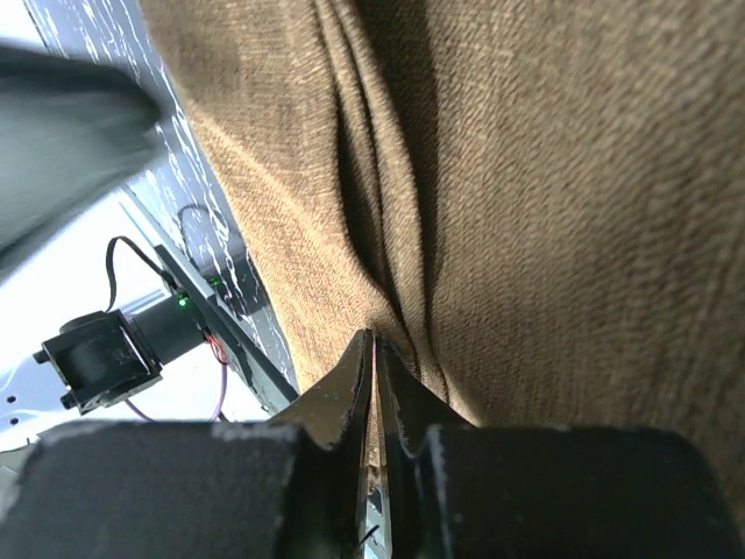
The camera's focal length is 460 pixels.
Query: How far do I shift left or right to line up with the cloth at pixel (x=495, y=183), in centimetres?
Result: Looks like 2.3 centimetres right.
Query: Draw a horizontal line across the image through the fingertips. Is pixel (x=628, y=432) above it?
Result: No.
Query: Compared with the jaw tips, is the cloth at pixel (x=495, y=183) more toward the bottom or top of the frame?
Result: The cloth at pixel (x=495, y=183) is closer to the top edge than the jaw tips.
